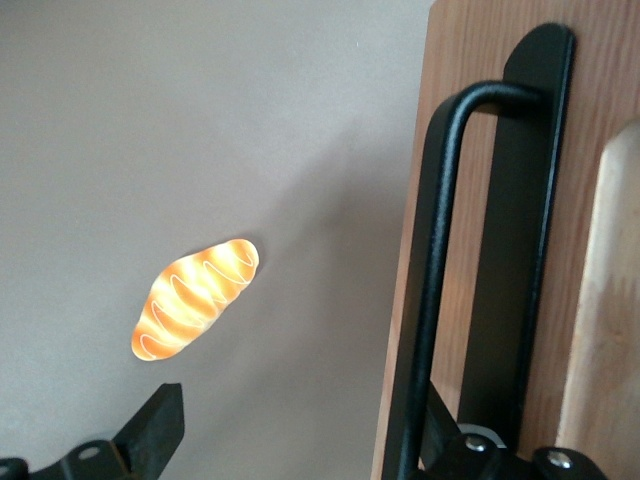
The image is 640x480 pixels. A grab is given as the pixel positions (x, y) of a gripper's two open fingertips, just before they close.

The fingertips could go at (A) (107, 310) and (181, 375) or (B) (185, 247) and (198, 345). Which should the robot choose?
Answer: B

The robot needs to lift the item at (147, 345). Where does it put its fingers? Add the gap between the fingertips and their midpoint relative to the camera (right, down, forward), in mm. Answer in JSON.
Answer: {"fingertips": [[155, 260], [229, 321]], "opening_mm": 84, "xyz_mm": [-116, 41, 348]}

